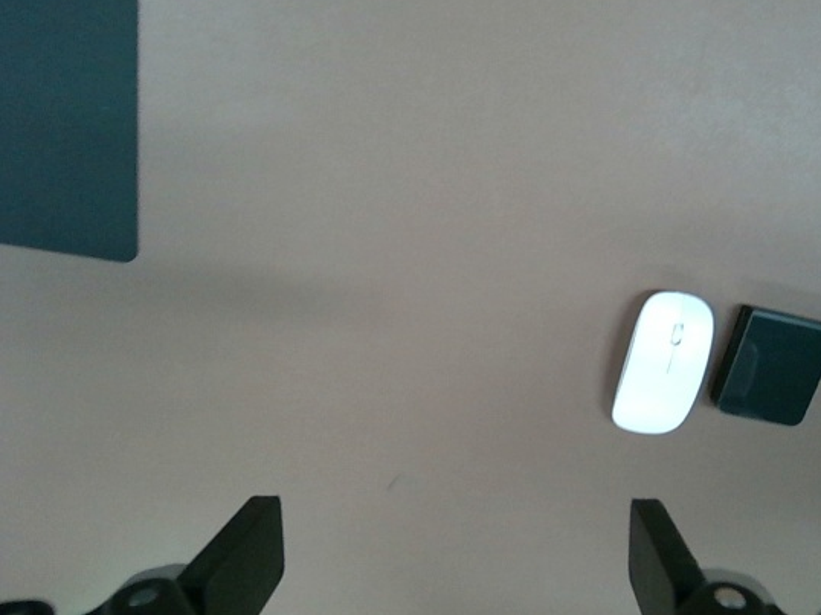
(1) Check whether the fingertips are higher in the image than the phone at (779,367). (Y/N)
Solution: N.
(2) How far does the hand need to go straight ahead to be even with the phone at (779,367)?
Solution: Measured along the approach axis, the fingertips are short of the phone at (779,367) by 27.4 cm.
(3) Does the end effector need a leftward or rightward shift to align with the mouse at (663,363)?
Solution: With the gripper as reference, the mouse at (663,363) sits to the right.
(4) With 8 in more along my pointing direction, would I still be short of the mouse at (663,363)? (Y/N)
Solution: Y.
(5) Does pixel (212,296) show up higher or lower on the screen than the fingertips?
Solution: In the 2D image, pixel (212,296) appears higher than the fingertips.
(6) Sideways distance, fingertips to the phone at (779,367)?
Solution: The lateral move that lines the hand up with the phone at (779,367) is 22.2 cm to the right.
